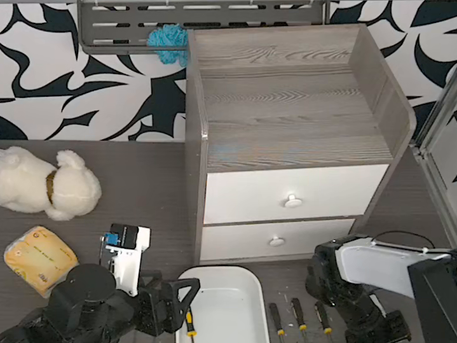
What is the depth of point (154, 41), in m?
0.927
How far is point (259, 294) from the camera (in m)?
0.895
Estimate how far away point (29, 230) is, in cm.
101.1
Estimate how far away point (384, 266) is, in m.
0.630
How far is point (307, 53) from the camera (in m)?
0.897
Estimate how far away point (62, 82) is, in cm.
113.2
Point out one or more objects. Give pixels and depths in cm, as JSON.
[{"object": "teal cloth ball", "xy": [171, 42], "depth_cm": 92.1}, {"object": "white plush dog toy", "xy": [20, 181], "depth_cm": 99.9}]
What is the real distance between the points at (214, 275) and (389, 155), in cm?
37.6
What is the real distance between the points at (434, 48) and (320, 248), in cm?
61.6
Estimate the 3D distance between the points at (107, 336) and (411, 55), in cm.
92.3
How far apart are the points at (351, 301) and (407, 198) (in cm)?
50.8
